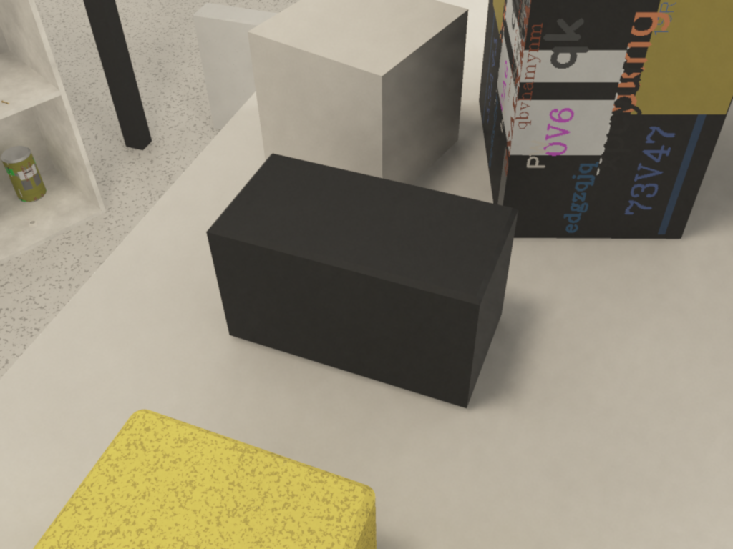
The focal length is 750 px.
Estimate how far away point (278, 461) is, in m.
0.17
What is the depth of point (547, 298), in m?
0.26
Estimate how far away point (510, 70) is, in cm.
25.8
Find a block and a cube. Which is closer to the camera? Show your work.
Block: pixel (365, 274), depth: about 20.4 cm
Cube: pixel (361, 83), depth: about 26.2 cm
Compare the depths: 20.4 < 26.2
Closer: block
